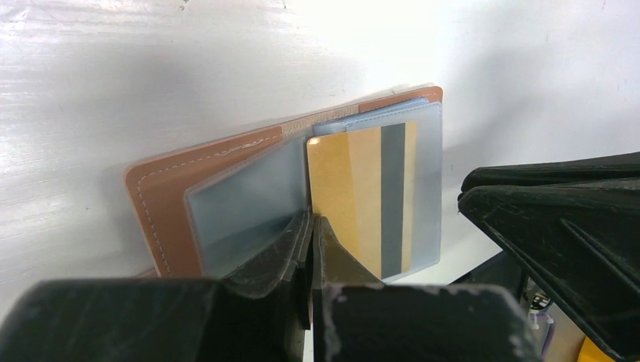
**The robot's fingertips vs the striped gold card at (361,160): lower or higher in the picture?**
lower

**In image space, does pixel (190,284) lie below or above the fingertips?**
below

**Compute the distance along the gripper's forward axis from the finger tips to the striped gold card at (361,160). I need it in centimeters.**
2.3

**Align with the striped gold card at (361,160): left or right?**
right

